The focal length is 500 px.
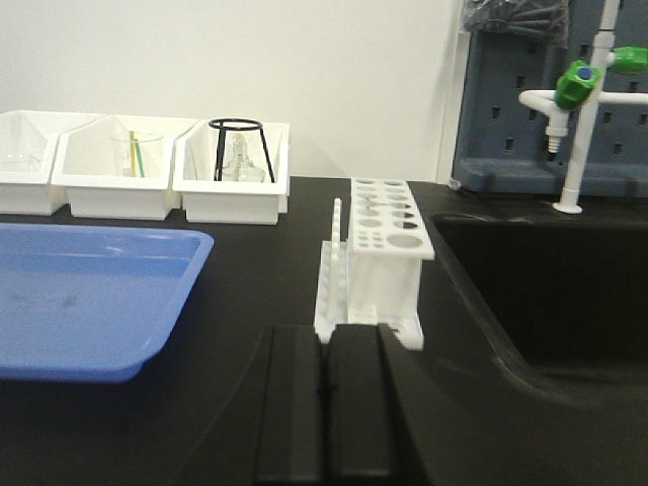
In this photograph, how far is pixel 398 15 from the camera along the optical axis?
0.893 metres

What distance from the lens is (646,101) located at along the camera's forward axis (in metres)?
0.784

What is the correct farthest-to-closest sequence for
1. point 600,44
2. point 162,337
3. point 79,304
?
point 600,44
point 79,304
point 162,337

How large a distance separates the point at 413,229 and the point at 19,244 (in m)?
0.459

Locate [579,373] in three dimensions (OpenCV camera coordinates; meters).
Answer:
(0.441, 0.249, 0.870)

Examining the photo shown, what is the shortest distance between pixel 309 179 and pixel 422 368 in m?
0.594

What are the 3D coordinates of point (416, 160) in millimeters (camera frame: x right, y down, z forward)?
(183, -135, 982)

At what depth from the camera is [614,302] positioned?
849 mm

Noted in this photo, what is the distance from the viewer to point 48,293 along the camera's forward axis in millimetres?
515

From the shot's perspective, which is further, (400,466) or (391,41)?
(391,41)

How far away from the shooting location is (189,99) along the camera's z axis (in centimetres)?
93.4

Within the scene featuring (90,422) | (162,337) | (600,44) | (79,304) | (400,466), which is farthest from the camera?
(600,44)

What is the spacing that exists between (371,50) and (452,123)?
0.669ft

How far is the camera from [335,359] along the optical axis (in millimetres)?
103

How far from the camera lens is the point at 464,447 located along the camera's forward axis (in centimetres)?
7.3

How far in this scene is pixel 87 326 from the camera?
46.0cm

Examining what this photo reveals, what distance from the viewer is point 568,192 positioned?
33.30 inches

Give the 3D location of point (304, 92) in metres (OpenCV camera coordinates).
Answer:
(-0.036, -0.255, 0.933)

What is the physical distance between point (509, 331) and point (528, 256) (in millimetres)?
137

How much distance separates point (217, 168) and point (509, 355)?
483 mm

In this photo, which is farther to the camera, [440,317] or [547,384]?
[440,317]

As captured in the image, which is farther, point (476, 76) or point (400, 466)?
point (476, 76)

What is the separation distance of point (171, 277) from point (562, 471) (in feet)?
1.339
